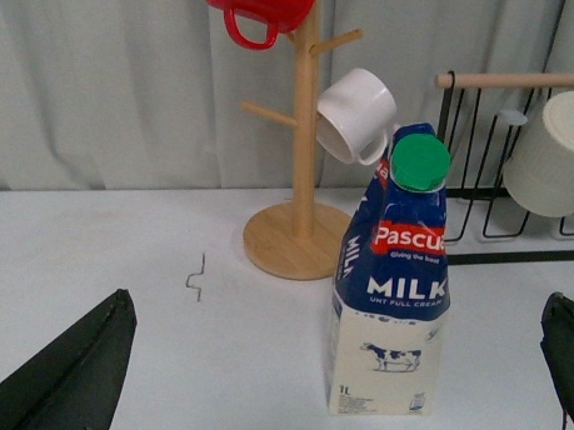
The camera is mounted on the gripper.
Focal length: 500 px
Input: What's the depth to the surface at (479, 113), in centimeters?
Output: About 54 centimetres
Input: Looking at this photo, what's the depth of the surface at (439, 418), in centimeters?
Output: About 37 centimetres
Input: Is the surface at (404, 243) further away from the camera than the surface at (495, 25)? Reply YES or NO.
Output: NO
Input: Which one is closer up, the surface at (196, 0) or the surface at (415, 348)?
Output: The surface at (415, 348)
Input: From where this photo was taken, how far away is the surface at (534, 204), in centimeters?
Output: About 48 centimetres
